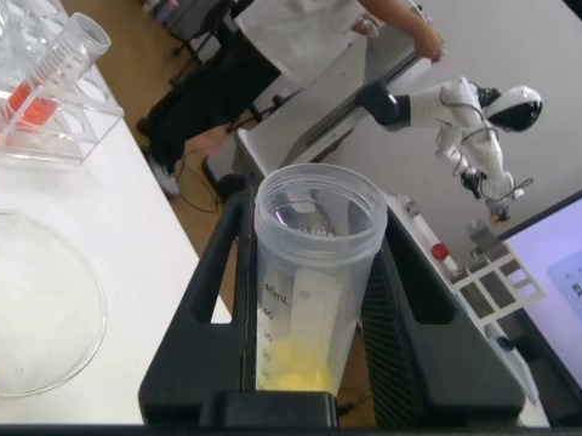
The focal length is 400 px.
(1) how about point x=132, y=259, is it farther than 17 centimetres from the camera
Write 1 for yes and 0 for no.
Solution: 1
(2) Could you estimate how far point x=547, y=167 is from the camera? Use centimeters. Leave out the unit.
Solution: 265
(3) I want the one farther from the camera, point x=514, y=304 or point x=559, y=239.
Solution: point x=559, y=239
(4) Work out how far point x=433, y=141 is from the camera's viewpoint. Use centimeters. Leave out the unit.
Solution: 307
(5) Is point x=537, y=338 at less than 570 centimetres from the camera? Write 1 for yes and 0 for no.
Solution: 1
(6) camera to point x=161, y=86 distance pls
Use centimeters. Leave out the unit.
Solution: 239
